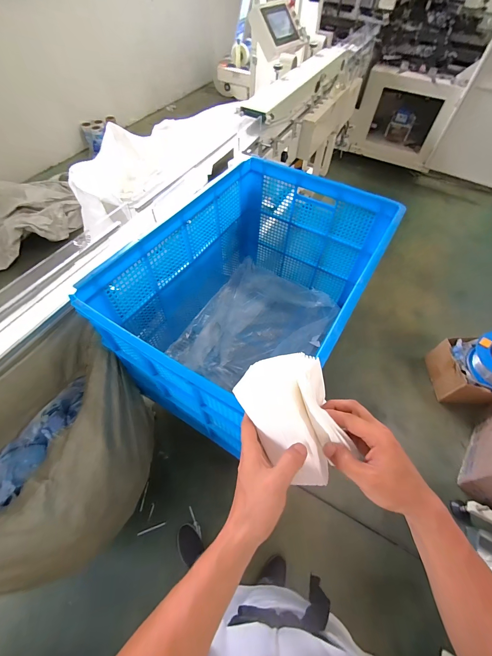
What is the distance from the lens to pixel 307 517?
147.2 cm

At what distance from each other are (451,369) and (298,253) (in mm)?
1248

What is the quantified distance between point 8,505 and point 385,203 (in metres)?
1.396

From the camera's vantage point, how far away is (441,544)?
0.963 feet

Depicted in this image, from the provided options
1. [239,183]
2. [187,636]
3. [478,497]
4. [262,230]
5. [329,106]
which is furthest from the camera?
[329,106]

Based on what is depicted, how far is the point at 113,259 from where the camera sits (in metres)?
0.726

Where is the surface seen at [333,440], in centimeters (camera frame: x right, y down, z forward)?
(10.2, 13.2, 33.3)

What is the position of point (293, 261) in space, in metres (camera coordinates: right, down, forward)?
(0.221, -0.308, 1.315)

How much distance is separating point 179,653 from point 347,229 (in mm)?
1118

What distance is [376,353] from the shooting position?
1828 mm

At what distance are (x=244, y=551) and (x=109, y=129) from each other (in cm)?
274.1

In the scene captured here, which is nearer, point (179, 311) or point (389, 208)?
point (389, 208)

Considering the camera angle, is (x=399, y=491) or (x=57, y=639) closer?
(x=399, y=491)

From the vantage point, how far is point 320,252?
1178 mm

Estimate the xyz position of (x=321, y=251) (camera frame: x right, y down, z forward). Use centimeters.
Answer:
(31.4, -31.8, 117.3)

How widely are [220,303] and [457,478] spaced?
161.0 cm

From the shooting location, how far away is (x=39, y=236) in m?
2.273

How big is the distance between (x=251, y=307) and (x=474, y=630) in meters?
1.054

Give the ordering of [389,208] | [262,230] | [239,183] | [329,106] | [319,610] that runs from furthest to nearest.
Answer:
[329,106], [262,230], [239,183], [389,208], [319,610]

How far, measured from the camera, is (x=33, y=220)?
7.472 feet

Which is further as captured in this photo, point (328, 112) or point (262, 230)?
point (328, 112)

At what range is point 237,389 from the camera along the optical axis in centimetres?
35.8

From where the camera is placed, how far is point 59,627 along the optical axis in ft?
3.928
